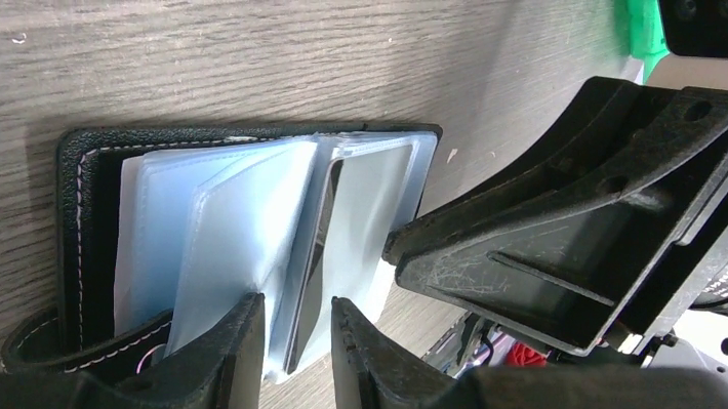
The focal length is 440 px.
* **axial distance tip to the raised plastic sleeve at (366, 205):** 3.6 cm
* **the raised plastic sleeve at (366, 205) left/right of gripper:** right
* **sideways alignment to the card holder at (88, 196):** 4.1 cm left
